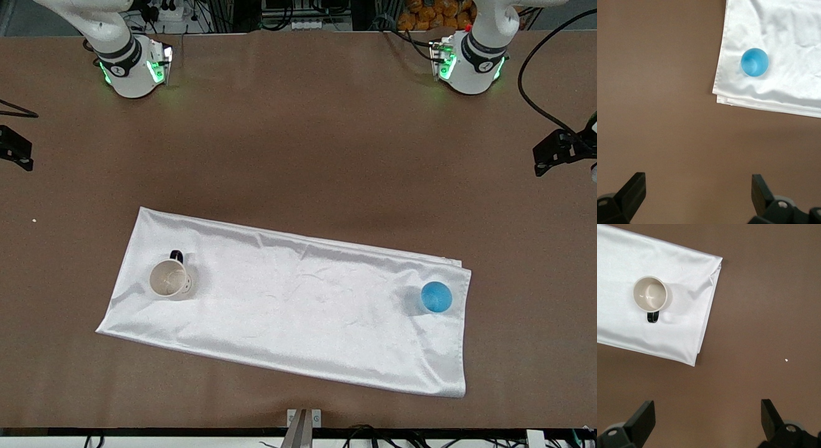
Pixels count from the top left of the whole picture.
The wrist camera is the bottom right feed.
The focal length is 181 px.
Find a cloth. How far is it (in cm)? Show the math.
Location: (608, 285)
Edges: (621, 347), (647, 237)
Span in the image = sqrt((647 - 621)^2 + (347 - 237)^2) = 113 px
Physical span ≈ 34.9 cm
Depth = focal length * physical span / span in the image = 181 * 34.9 / 113 = 55.9 cm
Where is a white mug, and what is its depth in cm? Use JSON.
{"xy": [650, 294], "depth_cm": 55.8}
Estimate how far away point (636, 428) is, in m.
0.12
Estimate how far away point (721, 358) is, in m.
0.59
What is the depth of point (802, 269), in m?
0.56
